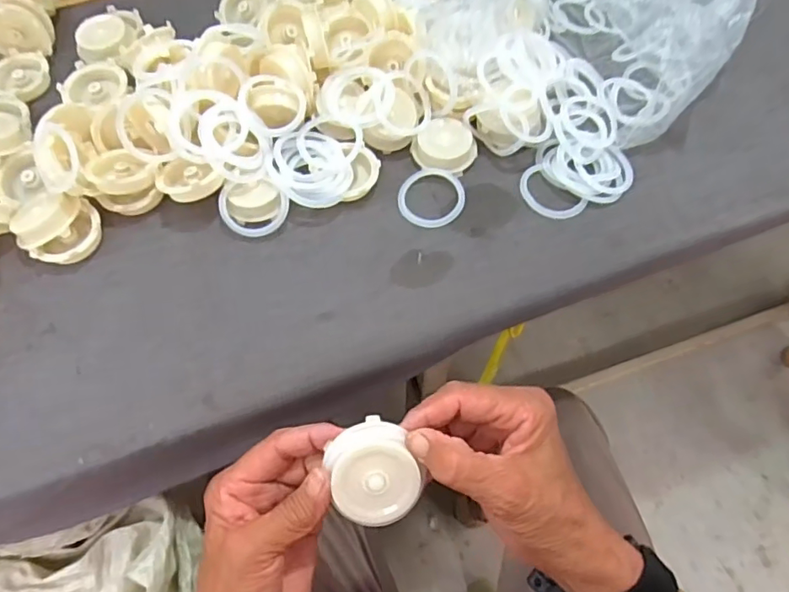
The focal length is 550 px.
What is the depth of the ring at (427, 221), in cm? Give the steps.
Endpoints: (397, 197), (466, 197)
Physical size ~ 6.0 cm
Apparent size = 466 - 397 = 69 px
Distance from the camera = focal length * physical size / apparent size = 550 * 6.0 / 69 = 47.8 cm
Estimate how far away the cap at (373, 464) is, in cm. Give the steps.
Endpoints: (351, 426), (393, 524)
Physical size ~ 5.9 cm
Apparent size = sqrt((393 - 351)**2 + (524 - 426)**2) = 107 px
Distance from the camera = focal length * physical size / apparent size = 550 * 5.9 / 107 = 30.3 cm
